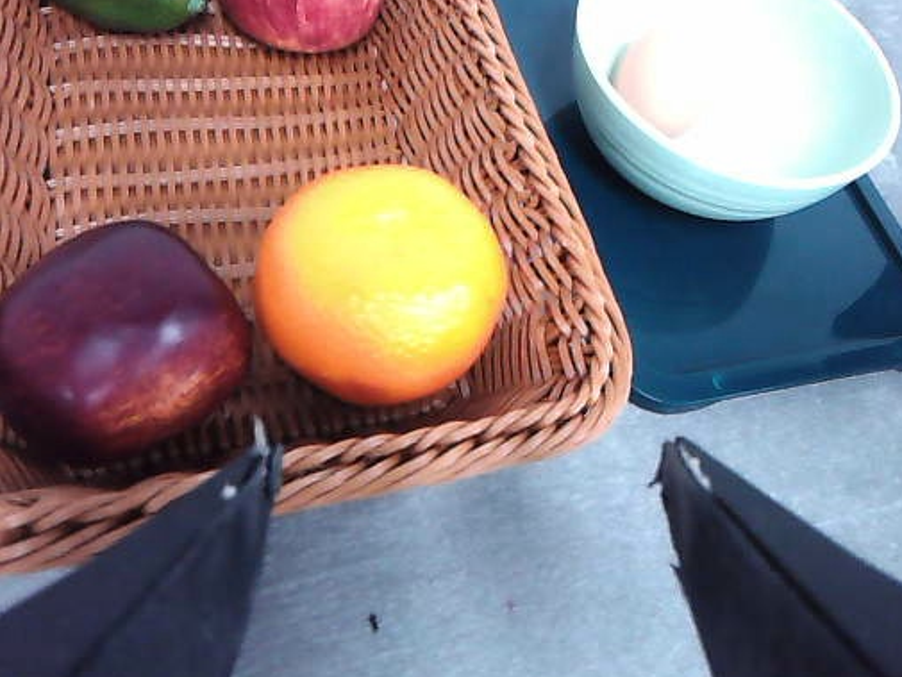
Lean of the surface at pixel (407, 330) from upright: 56 degrees
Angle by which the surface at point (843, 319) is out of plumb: 89 degrees
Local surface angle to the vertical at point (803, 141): 40 degrees
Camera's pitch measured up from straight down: 29 degrees
